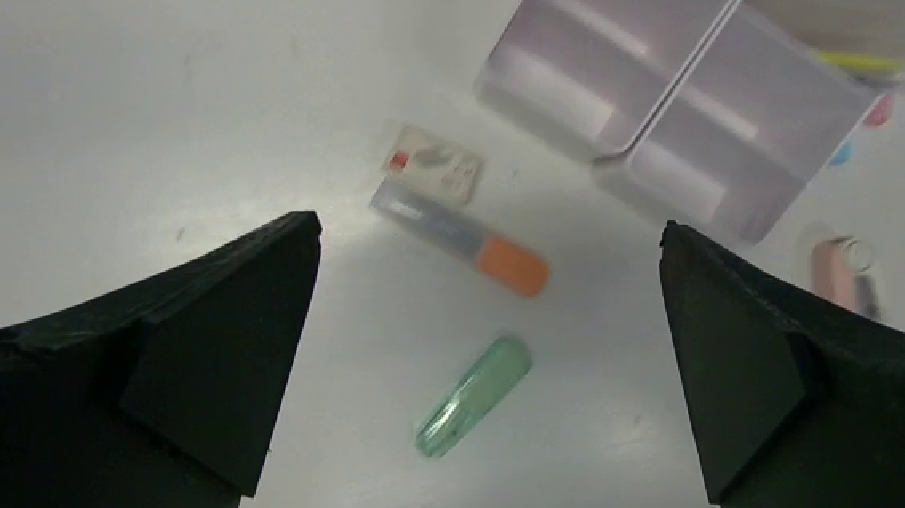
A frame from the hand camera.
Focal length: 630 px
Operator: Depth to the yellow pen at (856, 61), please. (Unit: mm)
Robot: It's roughly 341 mm from the lens.
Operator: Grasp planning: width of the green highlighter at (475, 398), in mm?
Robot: 26 mm, roughly.
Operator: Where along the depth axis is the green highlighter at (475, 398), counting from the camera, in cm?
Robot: Its depth is about 38.2 cm.
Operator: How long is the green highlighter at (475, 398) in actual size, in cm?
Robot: I'd say 8.9 cm.
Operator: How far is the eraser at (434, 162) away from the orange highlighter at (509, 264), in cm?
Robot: My estimate is 7.8 cm.
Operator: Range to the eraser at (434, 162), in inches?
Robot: The depth is 15.2 in.
